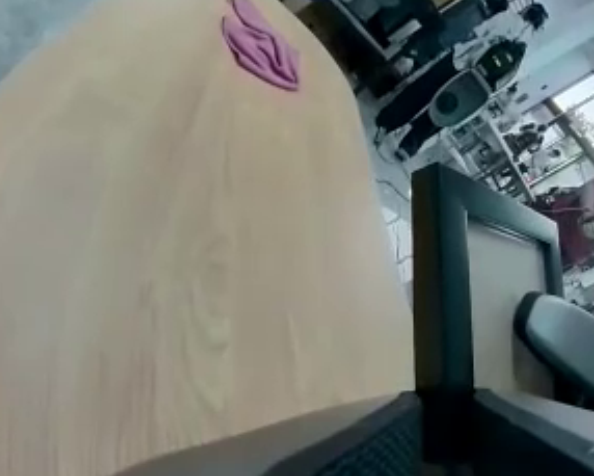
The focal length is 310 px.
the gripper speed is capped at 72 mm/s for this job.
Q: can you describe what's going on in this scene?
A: the camera is looking across a light surface with a crumpled piece of fabric near its far edge. there's a dark frame-like shape on the right, and a cluttered room with a person and windows in the background, all tilted.
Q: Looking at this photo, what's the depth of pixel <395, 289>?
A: 43.7 cm.
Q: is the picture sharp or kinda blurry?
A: a bit soft and blurry
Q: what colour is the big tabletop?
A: it's a light wood colour, kind of beige.
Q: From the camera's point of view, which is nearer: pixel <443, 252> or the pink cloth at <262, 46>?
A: Pixel <443, 252>.
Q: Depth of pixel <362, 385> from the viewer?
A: 30.1 cm.
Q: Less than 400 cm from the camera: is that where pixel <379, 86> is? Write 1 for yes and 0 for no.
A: 1
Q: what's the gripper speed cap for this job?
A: 72 mm/s
